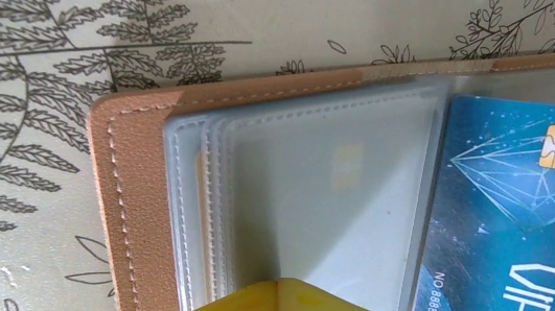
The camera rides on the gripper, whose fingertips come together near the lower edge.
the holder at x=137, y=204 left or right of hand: Left.
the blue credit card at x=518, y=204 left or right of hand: Right.
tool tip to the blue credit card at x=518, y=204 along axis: 1 cm.
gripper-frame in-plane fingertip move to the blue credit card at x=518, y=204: 6 cm to the right and 2 cm up.
